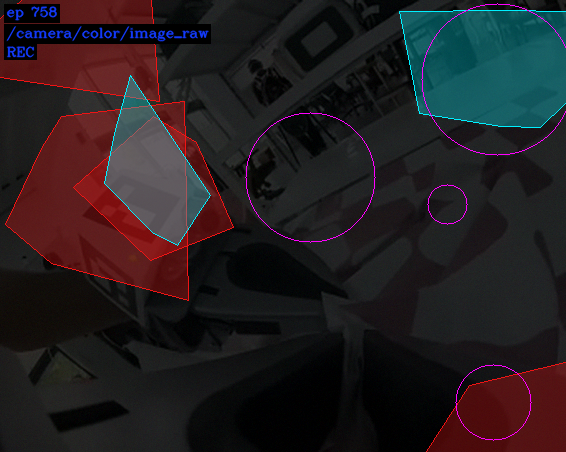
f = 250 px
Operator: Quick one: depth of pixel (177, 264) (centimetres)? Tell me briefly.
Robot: Somewhere near 17.8 centimetres.
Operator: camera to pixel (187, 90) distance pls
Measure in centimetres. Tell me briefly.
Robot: 114.4 centimetres or so.
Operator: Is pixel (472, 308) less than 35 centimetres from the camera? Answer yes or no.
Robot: Yes.
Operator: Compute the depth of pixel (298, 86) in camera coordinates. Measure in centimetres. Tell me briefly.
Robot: Pixel (298, 86) sits about 83.1 centimetres away.
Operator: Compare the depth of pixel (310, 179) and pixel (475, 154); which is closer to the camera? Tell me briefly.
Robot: That's pixel (475, 154).
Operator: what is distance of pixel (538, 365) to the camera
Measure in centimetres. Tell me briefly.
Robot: Depth: 8.4 centimetres.
